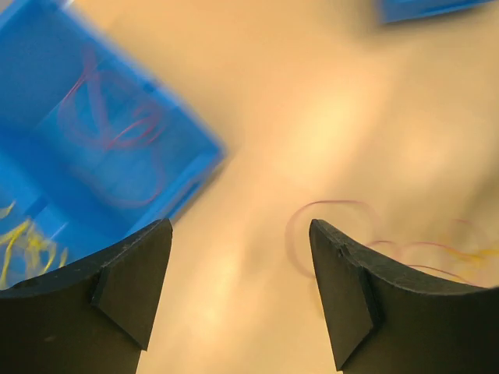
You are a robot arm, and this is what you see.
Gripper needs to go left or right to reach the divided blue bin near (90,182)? Hmm, left.
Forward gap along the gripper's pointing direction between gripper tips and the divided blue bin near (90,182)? Looks like 157 mm.
